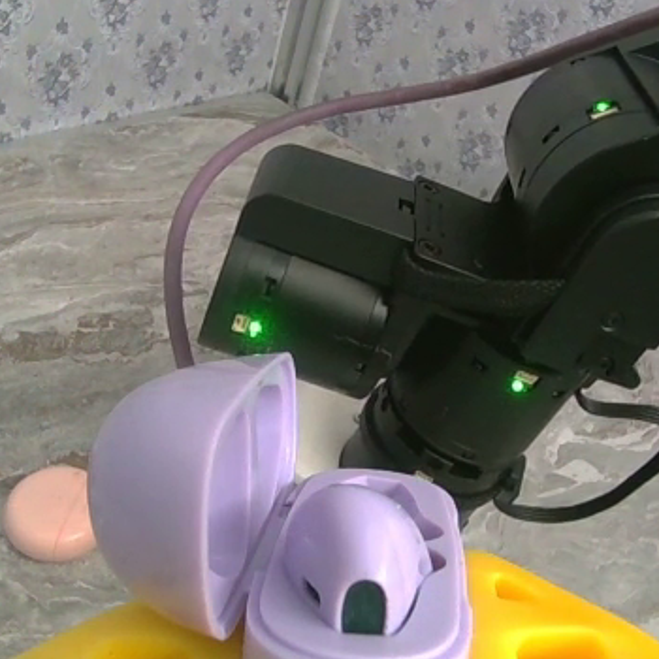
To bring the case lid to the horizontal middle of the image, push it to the right.
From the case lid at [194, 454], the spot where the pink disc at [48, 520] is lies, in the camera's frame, 0.12m left, 0.08m down and 0.28m forward.
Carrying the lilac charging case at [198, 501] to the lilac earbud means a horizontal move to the right in the frame.
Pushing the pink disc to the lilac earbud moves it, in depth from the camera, closer
